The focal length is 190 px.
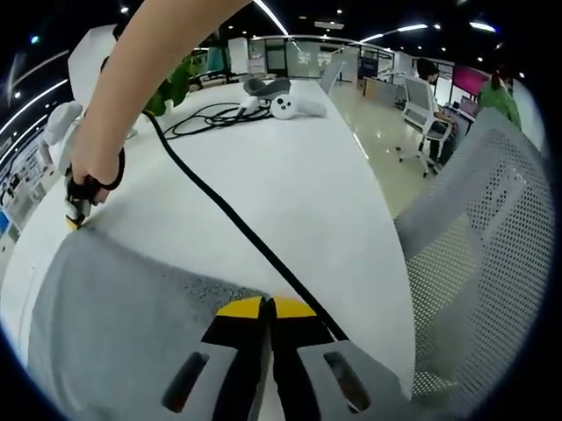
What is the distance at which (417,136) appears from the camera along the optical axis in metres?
2.52

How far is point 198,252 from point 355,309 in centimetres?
13.8

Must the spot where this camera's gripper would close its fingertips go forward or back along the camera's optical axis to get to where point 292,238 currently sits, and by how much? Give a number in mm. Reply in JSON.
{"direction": "forward", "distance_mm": 39}

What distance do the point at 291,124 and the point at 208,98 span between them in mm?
644

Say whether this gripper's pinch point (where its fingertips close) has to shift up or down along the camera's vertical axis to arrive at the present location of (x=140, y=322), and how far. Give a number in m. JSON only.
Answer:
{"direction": "down", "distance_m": 0.039}

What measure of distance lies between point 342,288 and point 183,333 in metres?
0.12

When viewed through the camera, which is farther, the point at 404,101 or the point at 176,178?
the point at 404,101

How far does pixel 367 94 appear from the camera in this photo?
415.3cm

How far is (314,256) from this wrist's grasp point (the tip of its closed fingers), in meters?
0.05

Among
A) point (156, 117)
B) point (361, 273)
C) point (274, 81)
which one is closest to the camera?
point (361, 273)

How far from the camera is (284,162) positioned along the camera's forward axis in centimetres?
25.4

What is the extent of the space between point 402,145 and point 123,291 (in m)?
3.17

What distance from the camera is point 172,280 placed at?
0.438 ft

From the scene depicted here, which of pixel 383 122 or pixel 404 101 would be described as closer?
pixel 383 122

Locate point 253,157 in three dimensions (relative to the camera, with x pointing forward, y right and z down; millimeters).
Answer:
(268, -32, -83)

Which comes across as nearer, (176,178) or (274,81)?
(176,178)

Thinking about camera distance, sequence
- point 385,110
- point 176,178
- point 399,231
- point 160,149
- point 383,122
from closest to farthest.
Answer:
point 399,231
point 176,178
point 160,149
point 383,122
point 385,110

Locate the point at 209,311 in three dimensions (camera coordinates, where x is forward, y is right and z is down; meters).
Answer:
(0.116, -0.047, 0.072)

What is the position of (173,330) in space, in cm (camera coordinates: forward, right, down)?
(10.3, -7.5, 8.7)

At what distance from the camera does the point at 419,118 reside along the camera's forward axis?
52.91 inches

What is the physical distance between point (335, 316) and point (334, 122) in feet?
1.33

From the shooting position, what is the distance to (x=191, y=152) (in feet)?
0.99

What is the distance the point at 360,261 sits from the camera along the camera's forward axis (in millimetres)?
141

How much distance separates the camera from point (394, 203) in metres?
1.40

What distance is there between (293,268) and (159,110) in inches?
19.89

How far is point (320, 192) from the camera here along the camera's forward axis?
0.674 ft

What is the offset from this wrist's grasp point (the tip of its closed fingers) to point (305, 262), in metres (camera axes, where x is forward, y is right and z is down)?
(0.021, 0.027, -0.010)
